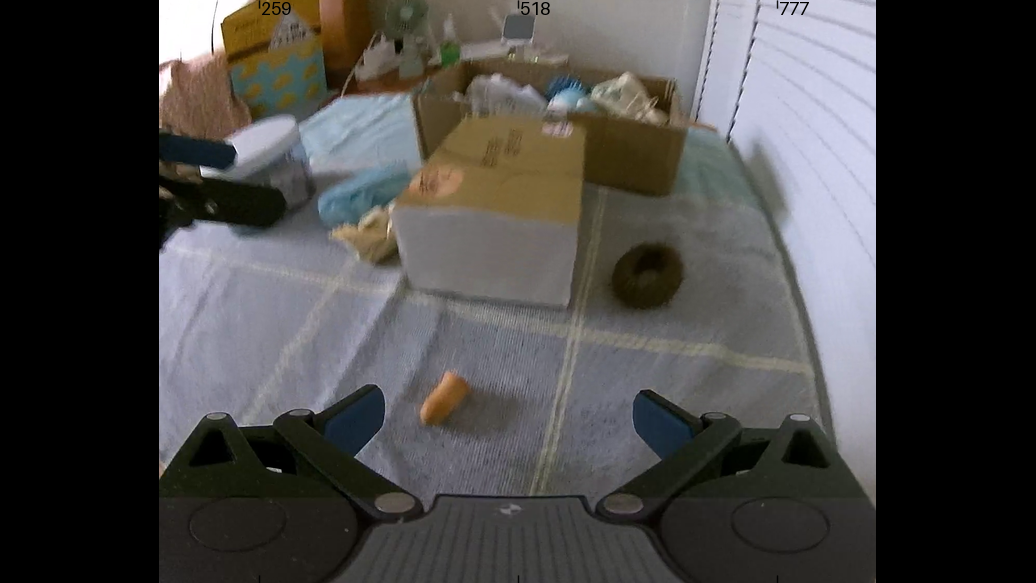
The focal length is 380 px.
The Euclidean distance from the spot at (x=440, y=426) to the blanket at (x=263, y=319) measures 0.145 metres.
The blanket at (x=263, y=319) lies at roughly 0.214 metres from the camera.
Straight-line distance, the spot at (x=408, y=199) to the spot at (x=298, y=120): 0.731 metres.
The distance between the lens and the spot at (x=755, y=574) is 0.033 metres.
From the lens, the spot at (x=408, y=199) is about 0.192 metres away.
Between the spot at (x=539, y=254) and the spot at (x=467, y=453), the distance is 0.101 metres.
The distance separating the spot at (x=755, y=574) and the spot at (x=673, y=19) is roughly 1.054 metres.
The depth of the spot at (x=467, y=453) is 0.159 metres.
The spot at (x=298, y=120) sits 0.691 metres from the camera.
